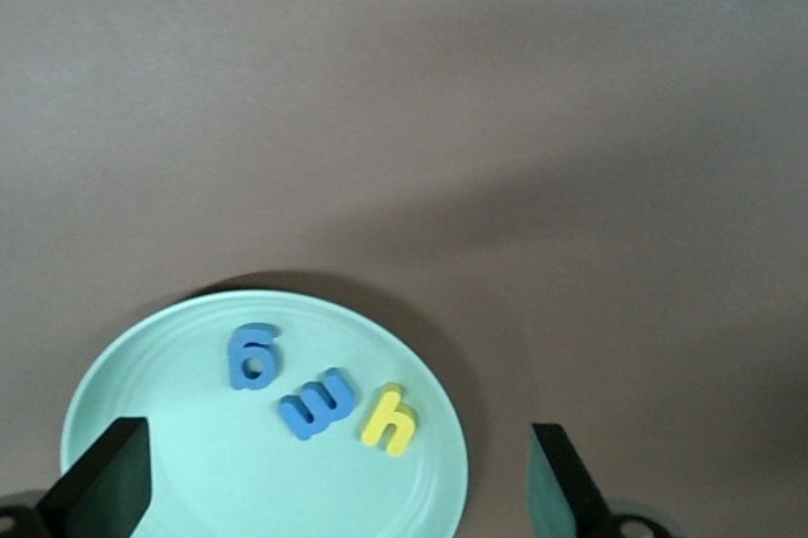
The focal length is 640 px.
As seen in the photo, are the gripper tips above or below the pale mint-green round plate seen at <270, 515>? above
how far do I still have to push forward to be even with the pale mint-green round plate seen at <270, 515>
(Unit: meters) ~0.173 meters
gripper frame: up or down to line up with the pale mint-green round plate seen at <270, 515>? down
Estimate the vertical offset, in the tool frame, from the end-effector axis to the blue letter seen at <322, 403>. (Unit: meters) 0.048 meters down
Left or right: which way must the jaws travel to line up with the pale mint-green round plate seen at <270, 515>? left
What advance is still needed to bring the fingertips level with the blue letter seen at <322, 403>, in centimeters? ~15.5 centimeters
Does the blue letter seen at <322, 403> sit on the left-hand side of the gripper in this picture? yes
